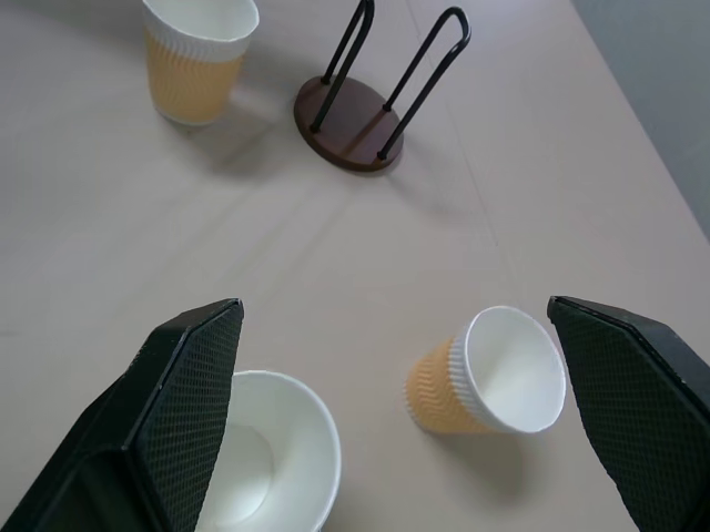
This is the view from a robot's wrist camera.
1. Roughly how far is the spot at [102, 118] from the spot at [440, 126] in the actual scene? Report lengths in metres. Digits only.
0.317
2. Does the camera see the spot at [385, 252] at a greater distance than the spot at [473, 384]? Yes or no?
yes
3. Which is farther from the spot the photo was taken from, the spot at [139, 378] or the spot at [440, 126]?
spot at [440, 126]
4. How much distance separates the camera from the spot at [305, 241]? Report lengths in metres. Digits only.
0.331
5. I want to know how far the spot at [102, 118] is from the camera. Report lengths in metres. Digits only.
0.300
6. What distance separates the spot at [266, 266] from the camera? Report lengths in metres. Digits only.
0.308
